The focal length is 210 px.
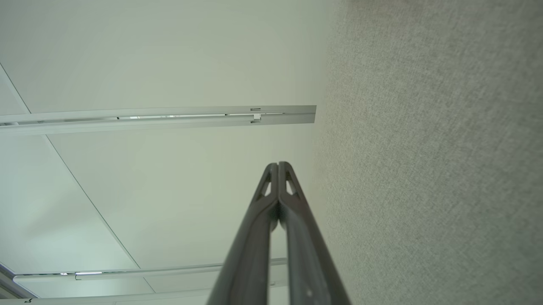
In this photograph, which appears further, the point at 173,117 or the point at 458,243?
the point at 173,117

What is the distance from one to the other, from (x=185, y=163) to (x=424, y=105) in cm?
80.5

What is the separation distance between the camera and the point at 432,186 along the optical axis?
143mm

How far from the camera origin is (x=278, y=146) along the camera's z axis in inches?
32.72

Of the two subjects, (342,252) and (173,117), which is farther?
(173,117)

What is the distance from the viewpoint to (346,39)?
26.3 centimetres

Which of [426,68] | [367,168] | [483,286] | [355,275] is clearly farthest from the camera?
[355,275]

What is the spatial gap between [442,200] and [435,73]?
8.5 centimetres

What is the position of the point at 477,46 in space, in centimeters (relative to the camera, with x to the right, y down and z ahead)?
(11.3, -5.8, 10.9)

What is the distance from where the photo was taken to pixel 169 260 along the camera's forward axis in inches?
45.13

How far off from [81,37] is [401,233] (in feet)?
2.753

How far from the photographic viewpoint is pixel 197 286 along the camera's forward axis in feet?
4.344

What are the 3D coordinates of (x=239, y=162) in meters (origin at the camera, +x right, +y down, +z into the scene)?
(-0.127, 0.044, 0.850)

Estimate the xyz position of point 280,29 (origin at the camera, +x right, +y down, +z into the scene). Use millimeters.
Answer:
(28, -355, 604)

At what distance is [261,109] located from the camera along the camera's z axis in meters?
0.744

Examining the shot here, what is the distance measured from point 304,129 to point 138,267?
46.81 inches

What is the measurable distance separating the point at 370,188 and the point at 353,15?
0.667ft

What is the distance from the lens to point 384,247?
0.198 metres

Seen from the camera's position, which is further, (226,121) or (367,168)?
(226,121)

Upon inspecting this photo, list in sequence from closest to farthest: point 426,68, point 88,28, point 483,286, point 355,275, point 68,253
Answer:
point 483,286 < point 426,68 < point 355,275 < point 88,28 < point 68,253

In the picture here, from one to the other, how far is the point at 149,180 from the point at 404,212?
2.917ft

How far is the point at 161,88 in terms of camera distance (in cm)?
66.3

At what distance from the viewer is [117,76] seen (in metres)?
0.626
